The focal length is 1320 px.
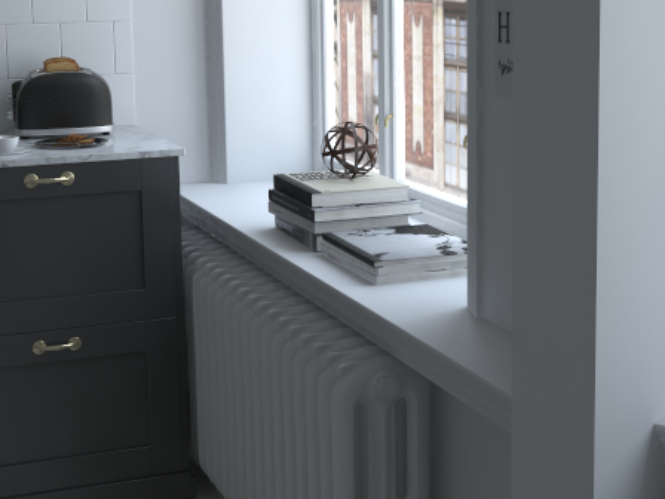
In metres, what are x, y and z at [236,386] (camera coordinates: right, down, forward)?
(-0.24, 0.35, 3.37)

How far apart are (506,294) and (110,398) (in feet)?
5.18

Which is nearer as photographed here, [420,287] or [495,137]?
[495,137]

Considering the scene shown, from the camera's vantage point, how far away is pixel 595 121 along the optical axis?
5.72 feet

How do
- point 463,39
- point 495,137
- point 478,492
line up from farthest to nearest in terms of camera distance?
point 463,39 > point 478,492 > point 495,137

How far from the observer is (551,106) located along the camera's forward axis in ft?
5.84

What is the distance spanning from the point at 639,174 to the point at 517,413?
382 millimetres

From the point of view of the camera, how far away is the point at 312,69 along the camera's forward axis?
4275 millimetres

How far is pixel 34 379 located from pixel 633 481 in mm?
2080

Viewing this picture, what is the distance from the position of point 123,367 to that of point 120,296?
0.21 m

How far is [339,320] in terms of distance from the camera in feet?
9.87

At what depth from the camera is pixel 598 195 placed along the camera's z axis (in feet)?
5.79

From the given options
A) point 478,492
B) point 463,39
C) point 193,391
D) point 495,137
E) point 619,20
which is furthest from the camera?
point 193,391

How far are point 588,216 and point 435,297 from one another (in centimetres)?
99

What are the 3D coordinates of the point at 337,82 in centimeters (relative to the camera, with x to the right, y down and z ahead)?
(2, -53, 418)

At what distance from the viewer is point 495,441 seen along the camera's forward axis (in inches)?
102

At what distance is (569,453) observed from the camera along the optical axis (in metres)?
1.86

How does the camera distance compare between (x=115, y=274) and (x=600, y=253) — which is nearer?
(x=600, y=253)

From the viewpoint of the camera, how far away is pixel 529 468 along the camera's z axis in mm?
1908

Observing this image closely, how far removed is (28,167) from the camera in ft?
11.4

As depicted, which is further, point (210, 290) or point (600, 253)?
point (210, 290)

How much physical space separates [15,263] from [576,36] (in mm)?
2166

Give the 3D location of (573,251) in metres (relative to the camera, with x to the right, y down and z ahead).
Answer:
(0.33, 0.00, 1.80)
